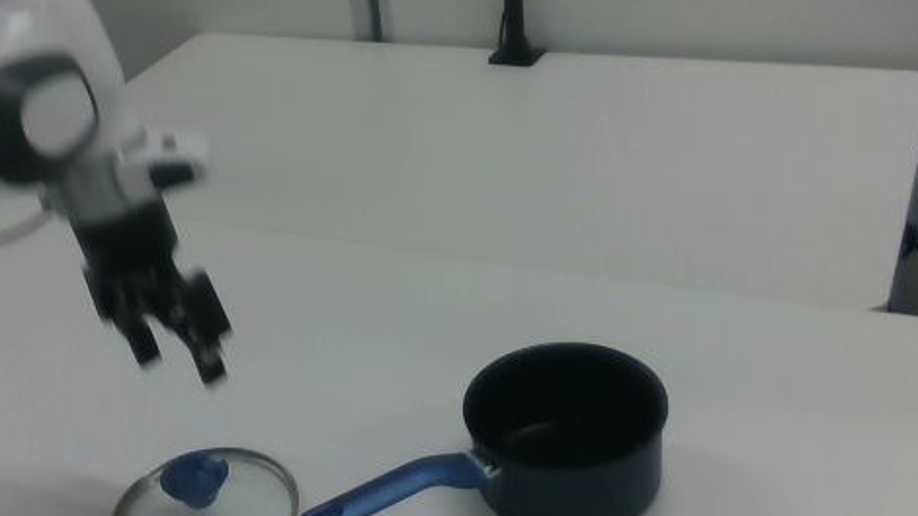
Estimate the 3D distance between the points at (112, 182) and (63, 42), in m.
0.11
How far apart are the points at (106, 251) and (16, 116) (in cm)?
16.5
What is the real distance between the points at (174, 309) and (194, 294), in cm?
4.6
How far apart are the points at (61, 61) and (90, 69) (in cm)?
3.7
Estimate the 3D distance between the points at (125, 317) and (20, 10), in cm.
28.0
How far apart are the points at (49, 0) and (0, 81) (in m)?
0.08
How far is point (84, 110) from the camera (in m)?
0.83
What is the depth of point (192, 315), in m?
0.92
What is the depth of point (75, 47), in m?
0.84
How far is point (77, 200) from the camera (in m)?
0.89
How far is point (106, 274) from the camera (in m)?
0.93
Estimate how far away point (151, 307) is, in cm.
94.5
